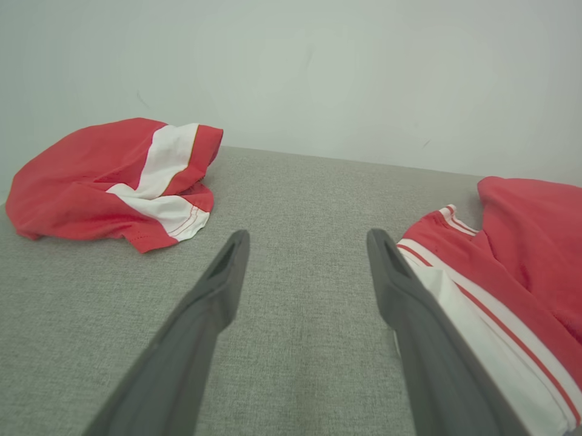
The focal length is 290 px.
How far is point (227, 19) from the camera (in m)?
0.51
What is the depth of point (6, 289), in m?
0.20
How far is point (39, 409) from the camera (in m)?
0.15
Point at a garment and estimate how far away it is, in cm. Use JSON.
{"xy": [108, 186], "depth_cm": 24.7}
